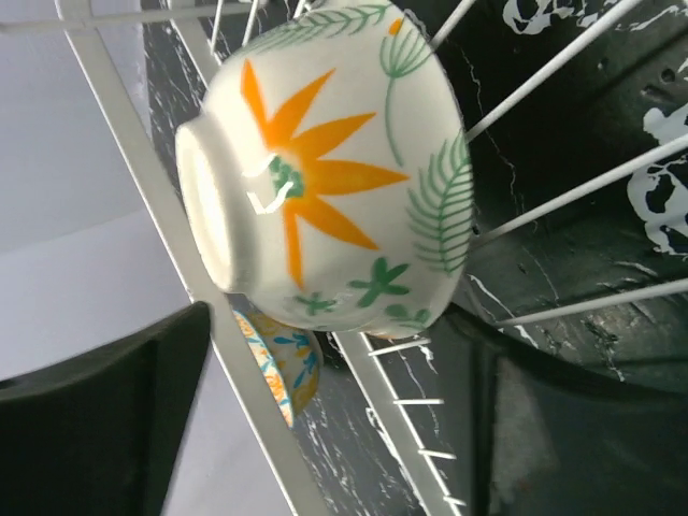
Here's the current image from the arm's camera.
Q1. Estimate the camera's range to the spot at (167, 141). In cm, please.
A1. 59.1 cm from the camera.

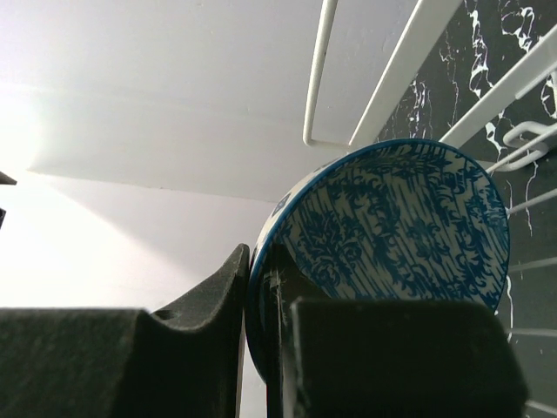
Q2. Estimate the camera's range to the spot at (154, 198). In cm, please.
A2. 100.5 cm from the camera.

